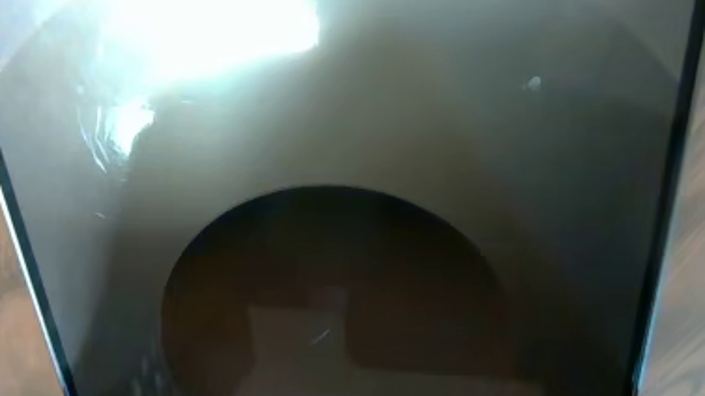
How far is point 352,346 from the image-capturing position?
8.3 cm

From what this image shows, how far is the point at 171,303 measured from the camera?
3.21 inches

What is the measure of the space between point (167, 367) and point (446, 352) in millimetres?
39

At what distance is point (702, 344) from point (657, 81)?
17.58 inches

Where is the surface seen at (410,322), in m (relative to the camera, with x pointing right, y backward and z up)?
(0.008, -0.081, -0.017)

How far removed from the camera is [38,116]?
0.074 meters

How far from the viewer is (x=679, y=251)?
0.346 meters

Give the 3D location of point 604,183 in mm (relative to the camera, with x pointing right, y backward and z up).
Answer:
(31, -73, 2)

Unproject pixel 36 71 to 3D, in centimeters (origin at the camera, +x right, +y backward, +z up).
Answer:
(-3.7, -7.2, 1.5)

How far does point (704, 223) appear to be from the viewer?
0.334m

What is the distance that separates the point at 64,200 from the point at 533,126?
5.9 centimetres

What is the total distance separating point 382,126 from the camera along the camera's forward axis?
7.2 centimetres

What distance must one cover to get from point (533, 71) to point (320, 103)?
0.025m

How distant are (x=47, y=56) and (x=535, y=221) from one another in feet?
0.200

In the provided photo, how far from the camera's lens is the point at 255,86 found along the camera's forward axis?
2.81 inches

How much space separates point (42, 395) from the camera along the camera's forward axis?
0.296m

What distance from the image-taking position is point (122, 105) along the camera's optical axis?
0.073 metres

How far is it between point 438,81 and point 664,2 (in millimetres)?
26
